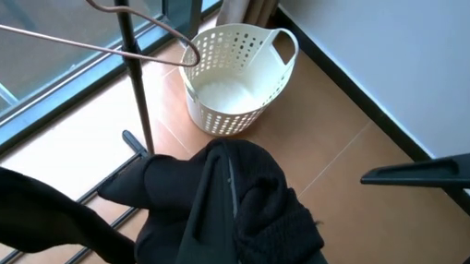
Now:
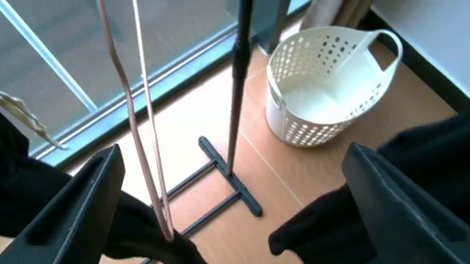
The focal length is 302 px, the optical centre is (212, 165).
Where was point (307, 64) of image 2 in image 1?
[222, 58]
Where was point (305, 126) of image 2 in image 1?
[219, 117]
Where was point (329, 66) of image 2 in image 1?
[242, 60]
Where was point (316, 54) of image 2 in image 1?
[229, 48]
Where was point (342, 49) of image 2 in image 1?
[251, 44]
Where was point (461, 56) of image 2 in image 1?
[351, 52]
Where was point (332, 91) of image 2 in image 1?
[248, 83]
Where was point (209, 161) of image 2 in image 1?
[134, 154]
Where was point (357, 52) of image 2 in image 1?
[264, 47]
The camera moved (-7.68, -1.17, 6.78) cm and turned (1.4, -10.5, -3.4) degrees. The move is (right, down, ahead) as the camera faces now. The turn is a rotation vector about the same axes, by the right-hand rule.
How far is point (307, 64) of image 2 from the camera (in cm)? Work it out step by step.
In image 1: (222, 58)
Lens distortion: small
Without the rotation = (222, 58) rotated by (-1.4, 10.5, 3.4) degrees = (284, 66)
Disparity in x = 284 − 307 = -23 px
Pixels from centre = 284 − 212 = 72 px
Depth = (focal length × move right − pixels from centre × move ahead) / disparity = (302 × (-7.68) − 72 × 6.78) / (-23) = (-2319.36 − 488.16) / (-23) = -2807.52 / (-23) = 122.1 cm
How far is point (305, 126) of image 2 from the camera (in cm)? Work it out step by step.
In image 1: (219, 117)
Lens distortion: small
Without the rotation = (219, 117) rotated by (-1.4, 10.5, 3.4) degrees = (278, 126)
Disparity in x = 278 − 305 = -27 px
Pixels from centre = 278 − 212 = 66 px
Depth = (focal length × move right − pixels from centre × move ahead) / disparity = (302 × (-7.68) − 66 × 6.78) / (-27) = (-2319.36 − 447.48) / (-27) = -2766.84 / (-27) = 102.5 cm
